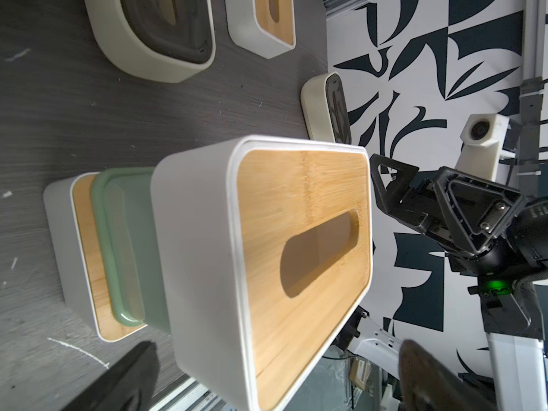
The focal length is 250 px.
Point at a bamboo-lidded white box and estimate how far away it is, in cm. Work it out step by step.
Pixel: (261, 204)
Edge pixels: (254, 135), (289, 400)
Span in pixels = √((289 - 254)² + (400 - 135)²) = 267 px
Physical span ≈ 12.4 cm
Distance from the camera = focal length × physical span / span in pixels = 250 × 12.4 / 267 = 11.6 cm
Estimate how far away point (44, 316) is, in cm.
24.0
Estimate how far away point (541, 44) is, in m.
0.527
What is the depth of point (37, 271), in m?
0.235
